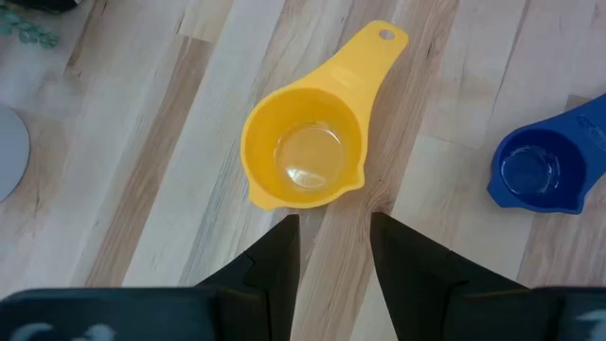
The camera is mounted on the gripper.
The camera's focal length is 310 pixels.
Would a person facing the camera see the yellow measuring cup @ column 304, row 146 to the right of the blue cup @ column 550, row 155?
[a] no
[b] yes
[b]
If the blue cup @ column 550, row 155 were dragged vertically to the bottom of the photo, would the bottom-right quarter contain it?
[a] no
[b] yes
[b]
